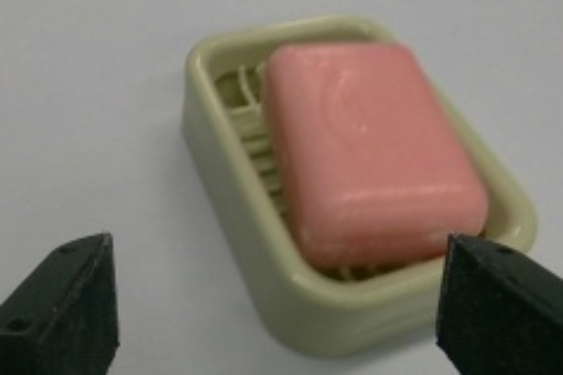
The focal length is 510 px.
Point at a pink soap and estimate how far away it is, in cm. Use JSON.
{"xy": [385, 192], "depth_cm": 14.0}
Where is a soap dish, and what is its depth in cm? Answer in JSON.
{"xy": [333, 312], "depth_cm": 14.0}
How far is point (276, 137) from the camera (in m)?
0.16
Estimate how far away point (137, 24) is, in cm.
25.3
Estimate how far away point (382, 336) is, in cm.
15.5
